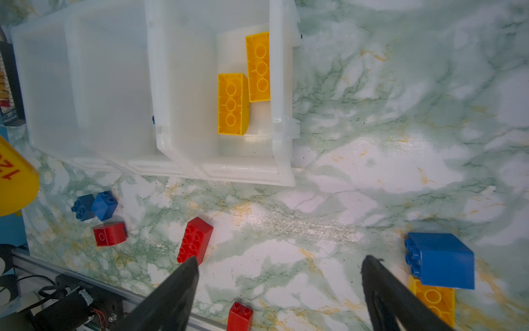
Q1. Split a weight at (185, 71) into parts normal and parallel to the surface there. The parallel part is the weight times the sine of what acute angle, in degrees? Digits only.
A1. 90

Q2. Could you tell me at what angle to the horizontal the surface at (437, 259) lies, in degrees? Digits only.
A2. 2

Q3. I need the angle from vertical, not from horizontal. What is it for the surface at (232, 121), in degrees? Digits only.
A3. 81

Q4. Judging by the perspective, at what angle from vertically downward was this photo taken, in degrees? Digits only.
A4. 24

